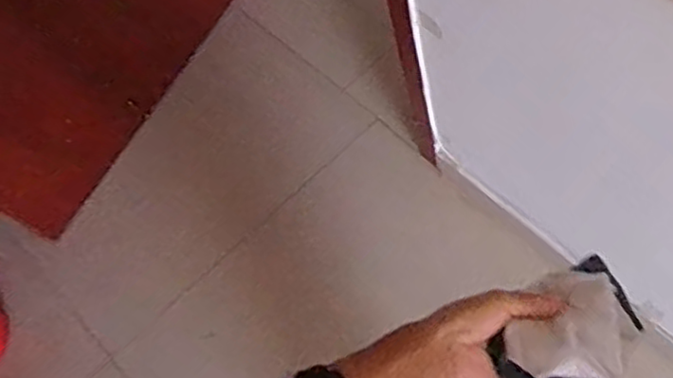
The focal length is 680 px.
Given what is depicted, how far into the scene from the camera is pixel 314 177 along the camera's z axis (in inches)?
69.35

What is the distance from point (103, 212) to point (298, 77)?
57.4 centimetres

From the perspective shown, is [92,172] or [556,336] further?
[92,172]

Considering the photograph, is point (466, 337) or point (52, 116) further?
point (52, 116)

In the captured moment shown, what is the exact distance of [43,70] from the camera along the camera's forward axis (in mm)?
1622

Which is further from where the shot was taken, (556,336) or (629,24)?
(629,24)

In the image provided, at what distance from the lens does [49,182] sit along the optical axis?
1734 mm

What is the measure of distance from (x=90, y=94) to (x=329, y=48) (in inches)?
22.96

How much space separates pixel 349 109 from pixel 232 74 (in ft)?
1.211

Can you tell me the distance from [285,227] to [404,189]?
0.302 metres

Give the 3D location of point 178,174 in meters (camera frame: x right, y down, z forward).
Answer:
(-0.384, -0.043, 1.881)

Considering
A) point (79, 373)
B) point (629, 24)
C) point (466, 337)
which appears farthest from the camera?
point (79, 373)

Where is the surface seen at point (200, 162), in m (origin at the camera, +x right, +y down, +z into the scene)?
(-0.334, -0.075, 1.885)

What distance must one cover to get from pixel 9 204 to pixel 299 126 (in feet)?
2.142

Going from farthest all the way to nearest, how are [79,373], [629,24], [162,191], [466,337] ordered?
[162,191], [79,373], [629,24], [466,337]

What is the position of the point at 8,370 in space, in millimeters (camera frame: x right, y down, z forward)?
(-642, 361, 1616)

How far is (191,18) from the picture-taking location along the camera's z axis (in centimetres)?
176.9

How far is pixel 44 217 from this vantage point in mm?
1742

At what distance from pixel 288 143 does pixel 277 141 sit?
30mm

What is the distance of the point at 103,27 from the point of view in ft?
5.380

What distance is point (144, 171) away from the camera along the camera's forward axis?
1.895 metres

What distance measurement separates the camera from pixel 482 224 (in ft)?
5.475

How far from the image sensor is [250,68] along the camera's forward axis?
1959 mm
